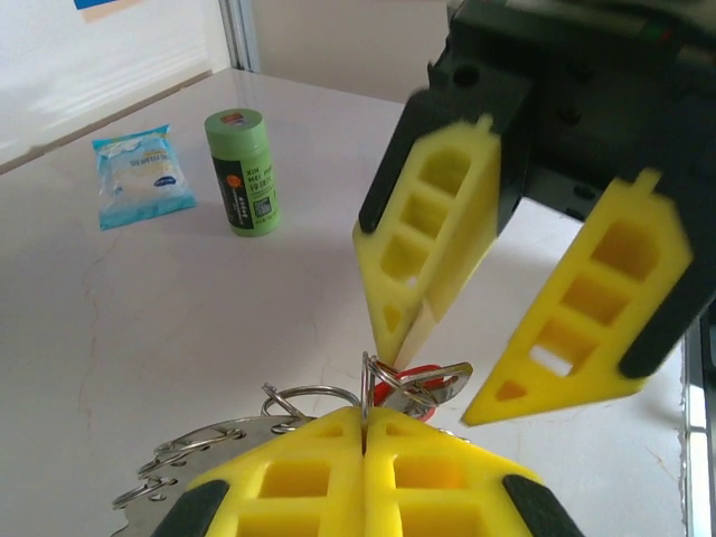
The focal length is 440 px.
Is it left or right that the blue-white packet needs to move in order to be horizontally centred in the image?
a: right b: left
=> a
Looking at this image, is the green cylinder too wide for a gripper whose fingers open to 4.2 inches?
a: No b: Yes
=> a
